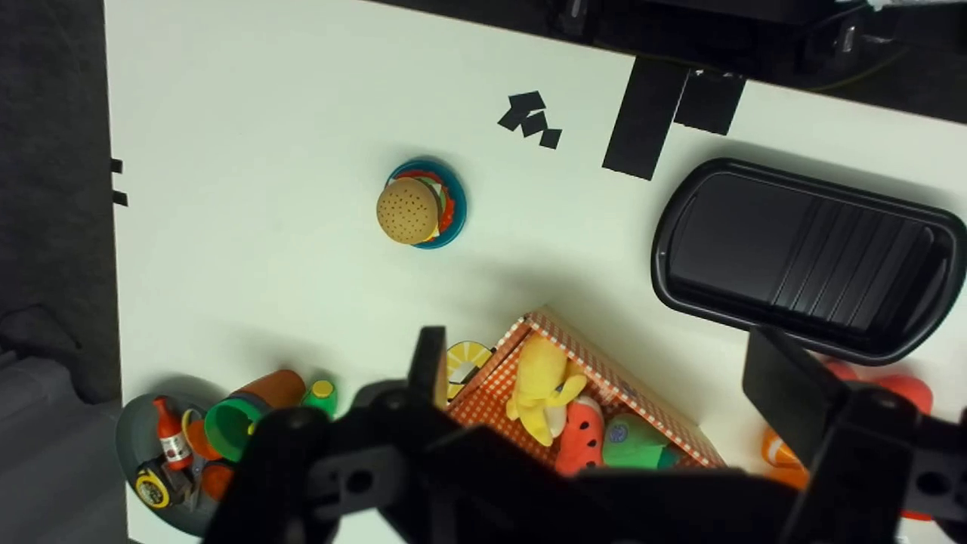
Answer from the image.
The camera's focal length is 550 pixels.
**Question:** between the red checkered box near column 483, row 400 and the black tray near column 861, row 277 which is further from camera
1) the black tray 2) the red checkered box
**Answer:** 2

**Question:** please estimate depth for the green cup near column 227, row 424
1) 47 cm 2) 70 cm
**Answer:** 2

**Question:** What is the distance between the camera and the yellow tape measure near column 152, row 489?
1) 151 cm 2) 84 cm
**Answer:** 2

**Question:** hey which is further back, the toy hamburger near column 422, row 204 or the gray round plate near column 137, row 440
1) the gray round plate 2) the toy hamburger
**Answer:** 1

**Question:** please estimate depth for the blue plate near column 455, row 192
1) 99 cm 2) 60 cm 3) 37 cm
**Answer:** 2

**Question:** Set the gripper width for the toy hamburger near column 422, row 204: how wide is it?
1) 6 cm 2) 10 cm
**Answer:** 2

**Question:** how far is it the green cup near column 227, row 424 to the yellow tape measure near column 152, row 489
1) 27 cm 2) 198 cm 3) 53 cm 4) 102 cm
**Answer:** 1

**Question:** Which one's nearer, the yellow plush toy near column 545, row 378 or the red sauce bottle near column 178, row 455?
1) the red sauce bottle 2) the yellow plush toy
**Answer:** 2

